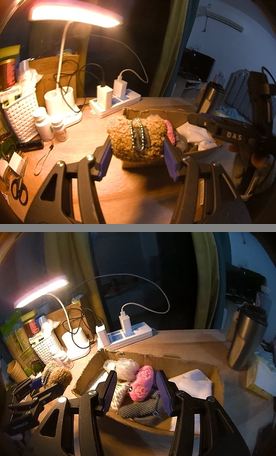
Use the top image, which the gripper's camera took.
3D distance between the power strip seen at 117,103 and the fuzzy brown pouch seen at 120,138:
24.5cm
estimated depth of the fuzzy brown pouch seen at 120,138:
9.9cm
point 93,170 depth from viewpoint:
6.7cm
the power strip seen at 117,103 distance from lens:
33.4cm
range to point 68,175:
6.1cm
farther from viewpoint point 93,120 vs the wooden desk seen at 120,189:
Point 93,120
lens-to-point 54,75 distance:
21.2cm
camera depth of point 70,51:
24.9cm
